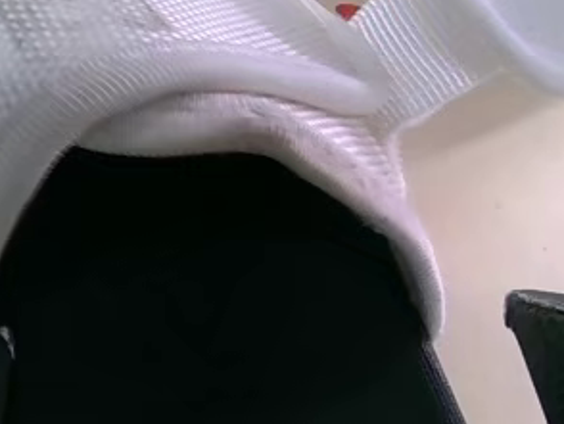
How far does the spot at pixel (401, 398) lie from the point of view of this shot?

Looks like 108 mm.

Tell me: the spot at pixel (513, 315) or the spot at pixel (503, 240), which is nearer the camera?

Closer: the spot at pixel (513, 315)

So is the spot at pixel (236, 346) further from the camera than 60 mm, would you say?

yes

